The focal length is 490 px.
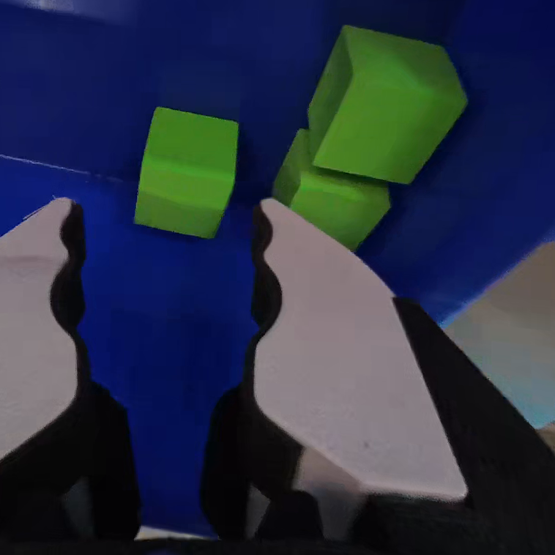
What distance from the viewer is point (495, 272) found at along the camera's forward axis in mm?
122

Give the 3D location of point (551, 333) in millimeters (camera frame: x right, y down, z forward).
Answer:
(112, 22, 247)

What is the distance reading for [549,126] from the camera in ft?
0.320

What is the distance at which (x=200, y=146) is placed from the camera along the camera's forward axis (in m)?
0.131

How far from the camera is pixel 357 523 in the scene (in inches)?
2.76

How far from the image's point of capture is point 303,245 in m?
0.110

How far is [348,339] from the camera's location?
0.088m

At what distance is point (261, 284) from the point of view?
0.106m

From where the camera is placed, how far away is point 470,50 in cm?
12.0

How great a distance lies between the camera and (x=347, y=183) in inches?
5.29

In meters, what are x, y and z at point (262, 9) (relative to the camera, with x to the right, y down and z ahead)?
(-0.005, -0.066, 0.118)
